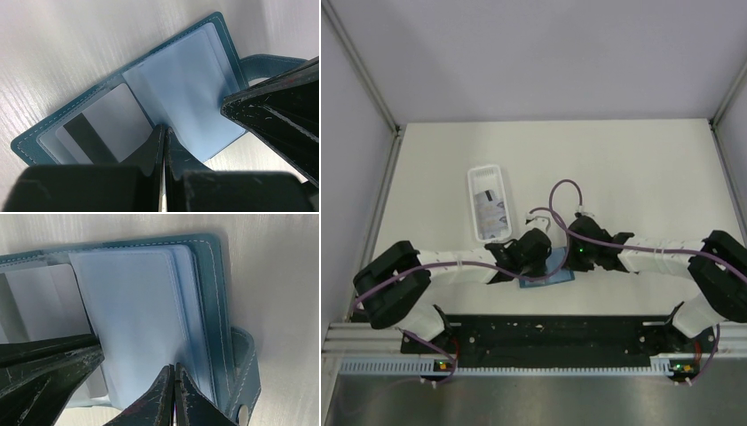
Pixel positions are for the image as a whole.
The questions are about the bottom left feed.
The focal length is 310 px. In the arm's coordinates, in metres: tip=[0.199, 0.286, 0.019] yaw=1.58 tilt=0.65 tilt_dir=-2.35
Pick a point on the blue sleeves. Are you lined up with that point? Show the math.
Blue sleeves: pixel (138, 320)
Going straight down, the gripper lands at: (184, 363)
Gap right in the image ≈ -0.019 m
Gap up in the image ≈ 0.024 m
Image right, in the arm's axes = (cos(yaw), sin(yaw)) = (cos(1.58), sin(1.58)) = (-0.009, 1.000)
Image up, in the arm's axes = (-sin(yaw), cos(yaw)) = (-1.000, -0.009)
Move = gap right · image right + gap up · image up = -0.019 · (-0.009, 1.000) + 0.024 · (-1.000, -0.009) = (-0.024, -0.019) m
Target = tip + move = (0.199, 0.286) + (-0.024, -0.019) = (0.175, 0.267) m
Distance to move = √((-0.024)² + (-0.019)²) = 0.031 m
Lined up (within 0.02 m)? 0.031 ≥ 0.02, so no
